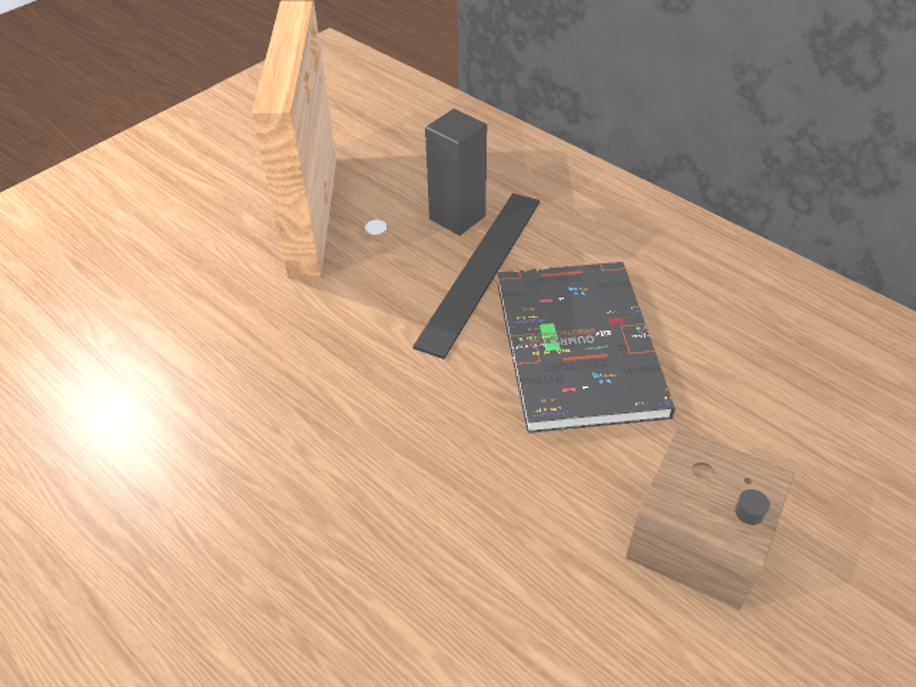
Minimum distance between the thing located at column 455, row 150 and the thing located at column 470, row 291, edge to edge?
0.013 m.
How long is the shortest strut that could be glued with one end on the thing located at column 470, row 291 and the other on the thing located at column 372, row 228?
0.101 m.
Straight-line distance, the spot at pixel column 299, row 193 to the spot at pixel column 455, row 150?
0.156 m.
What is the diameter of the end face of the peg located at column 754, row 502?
0.021 m.
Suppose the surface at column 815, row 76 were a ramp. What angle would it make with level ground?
90°.
